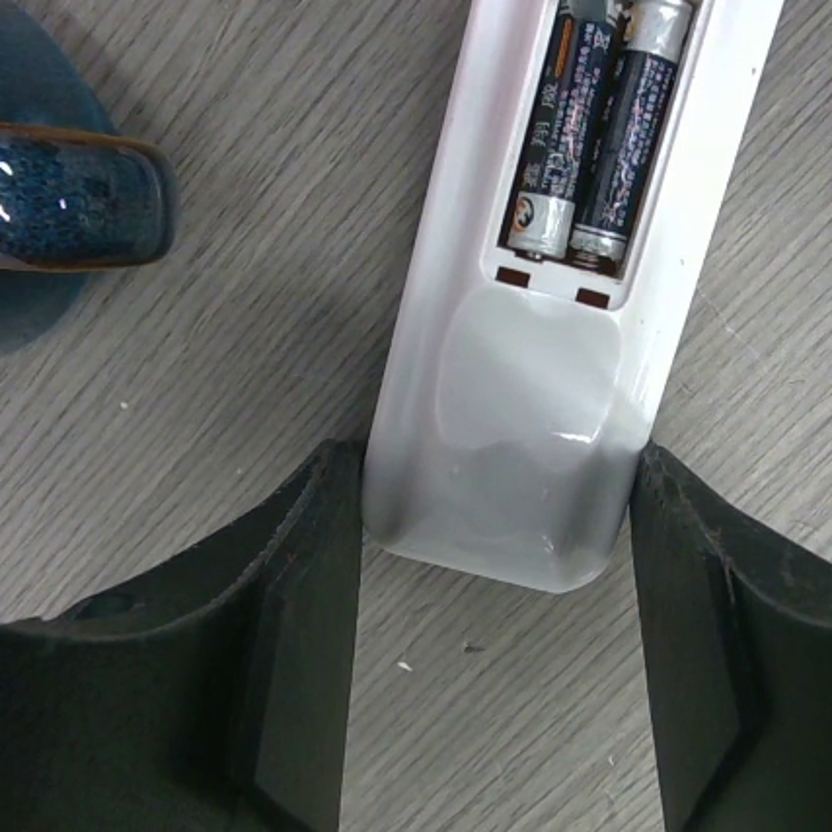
Which direction and how far sideways to align the fingertips with the handle at [16, 197]?
left: 4.7 cm
What's the depth of the handle at [16, 197] in this frame?
7.5 cm
